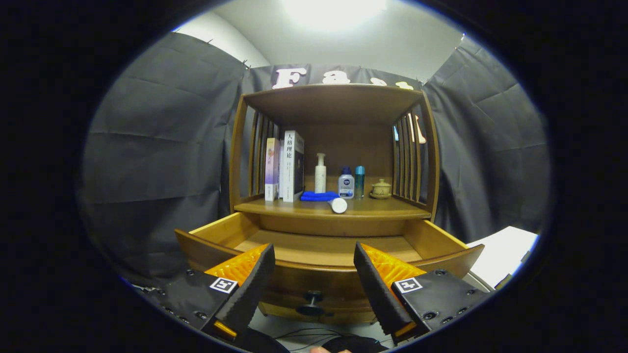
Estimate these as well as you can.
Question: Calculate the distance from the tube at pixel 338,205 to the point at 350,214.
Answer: roughly 1.5 inches

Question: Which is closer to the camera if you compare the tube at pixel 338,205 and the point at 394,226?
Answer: the tube at pixel 338,205

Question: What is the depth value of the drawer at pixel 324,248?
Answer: roughly 16.0 inches

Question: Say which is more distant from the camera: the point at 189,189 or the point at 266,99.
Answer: the point at 189,189

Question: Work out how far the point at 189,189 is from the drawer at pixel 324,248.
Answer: roughly 31.3 inches

